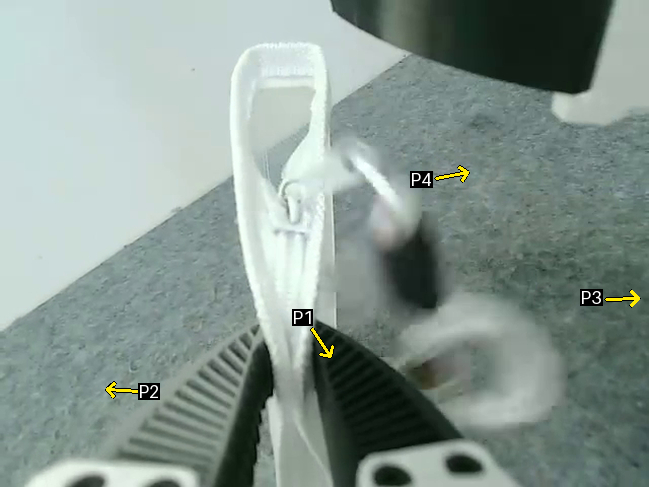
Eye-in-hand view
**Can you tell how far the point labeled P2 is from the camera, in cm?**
32.1cm

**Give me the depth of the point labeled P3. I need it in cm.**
25.1cm

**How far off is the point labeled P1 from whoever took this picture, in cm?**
11.0cm

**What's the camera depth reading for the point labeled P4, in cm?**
35.8cm

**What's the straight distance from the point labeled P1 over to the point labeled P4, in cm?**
28.4cm

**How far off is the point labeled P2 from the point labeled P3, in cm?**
33.7cm

